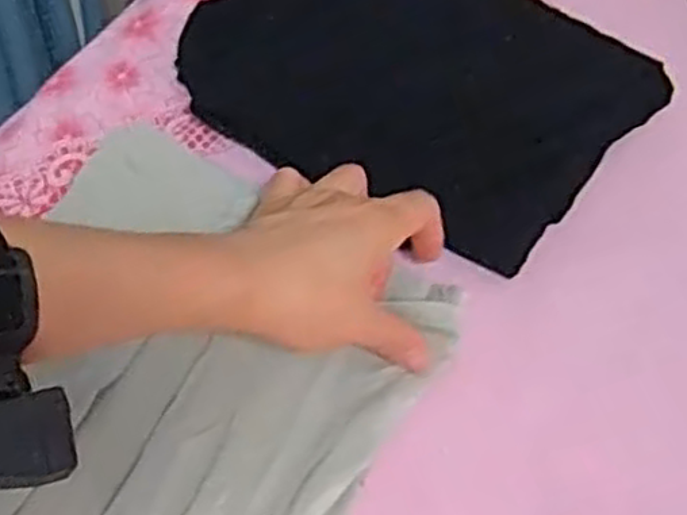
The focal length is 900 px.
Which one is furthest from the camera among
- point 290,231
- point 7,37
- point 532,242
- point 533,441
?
point 7,37

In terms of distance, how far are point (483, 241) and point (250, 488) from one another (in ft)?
0.649

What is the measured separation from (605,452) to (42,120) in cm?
39.0

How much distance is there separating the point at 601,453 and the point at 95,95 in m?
0.373

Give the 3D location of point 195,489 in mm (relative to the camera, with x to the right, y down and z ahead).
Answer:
(-72, 112, 431)

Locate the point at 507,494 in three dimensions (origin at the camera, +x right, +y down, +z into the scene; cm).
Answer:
(8.0, 11.7, 46.1)

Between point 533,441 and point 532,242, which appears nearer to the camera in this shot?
point 533,441

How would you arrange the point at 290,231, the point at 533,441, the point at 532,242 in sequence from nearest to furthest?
the point at 290,231
the point at 533,441
the point at 532,242

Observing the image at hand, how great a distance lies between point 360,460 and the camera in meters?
0.440

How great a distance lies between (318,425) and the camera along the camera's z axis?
450mm

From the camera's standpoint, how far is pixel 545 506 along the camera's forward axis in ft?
1.506

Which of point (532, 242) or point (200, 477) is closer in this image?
point (200, 477)

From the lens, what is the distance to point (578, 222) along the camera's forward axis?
534 millimetres

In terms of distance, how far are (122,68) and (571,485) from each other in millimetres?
377

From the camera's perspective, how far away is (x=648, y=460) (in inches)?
18.65

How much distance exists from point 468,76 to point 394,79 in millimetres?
45

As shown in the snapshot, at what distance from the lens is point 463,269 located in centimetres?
51.8

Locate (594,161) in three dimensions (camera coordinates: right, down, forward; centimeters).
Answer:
(14.6, -5.6, 54.8)

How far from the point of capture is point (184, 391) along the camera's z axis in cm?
45.6

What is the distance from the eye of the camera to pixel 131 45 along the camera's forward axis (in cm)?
60.6

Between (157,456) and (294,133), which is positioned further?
(294,133)

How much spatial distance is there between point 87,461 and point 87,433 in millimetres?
14

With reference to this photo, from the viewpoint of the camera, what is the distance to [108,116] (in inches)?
22.46
